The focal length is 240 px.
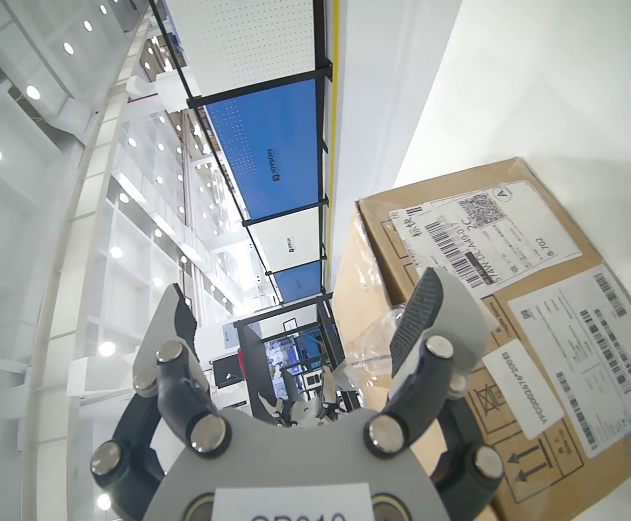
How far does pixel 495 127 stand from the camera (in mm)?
220

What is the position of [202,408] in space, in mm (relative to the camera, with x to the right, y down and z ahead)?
(-29, 40, 65)

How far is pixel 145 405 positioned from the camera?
0.074 metres

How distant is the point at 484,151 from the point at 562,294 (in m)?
0.159

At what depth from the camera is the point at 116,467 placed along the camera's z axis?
0.060m

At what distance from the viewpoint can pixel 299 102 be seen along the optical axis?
2056 mm

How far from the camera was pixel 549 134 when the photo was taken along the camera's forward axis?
0.568ft

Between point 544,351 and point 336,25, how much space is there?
2241 mm

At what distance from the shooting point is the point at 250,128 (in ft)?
6.925

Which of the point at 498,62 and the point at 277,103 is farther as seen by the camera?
the point at 277,103

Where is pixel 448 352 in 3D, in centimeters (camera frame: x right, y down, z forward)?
(4.2, 2.7, 7.0)

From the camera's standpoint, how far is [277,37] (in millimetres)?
1630

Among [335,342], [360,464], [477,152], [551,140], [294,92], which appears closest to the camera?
[360,464]

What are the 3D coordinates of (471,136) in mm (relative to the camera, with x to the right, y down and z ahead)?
(183, -141, 250)

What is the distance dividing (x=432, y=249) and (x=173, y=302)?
0.577 feet

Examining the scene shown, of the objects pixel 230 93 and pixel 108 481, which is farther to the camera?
pixel 230 93

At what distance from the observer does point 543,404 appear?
14.7 cm

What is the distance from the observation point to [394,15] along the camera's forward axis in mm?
1032

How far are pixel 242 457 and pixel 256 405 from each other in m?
0.857

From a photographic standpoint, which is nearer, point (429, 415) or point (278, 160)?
point (429, 415)

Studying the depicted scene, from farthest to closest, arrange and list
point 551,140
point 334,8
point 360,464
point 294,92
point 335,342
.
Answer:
point 294,92 > point 334,8 > point 335,342 > point 551,140 > point 360,464

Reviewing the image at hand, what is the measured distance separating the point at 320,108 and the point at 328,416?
8.000 ft

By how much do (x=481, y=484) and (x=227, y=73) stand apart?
2348mm
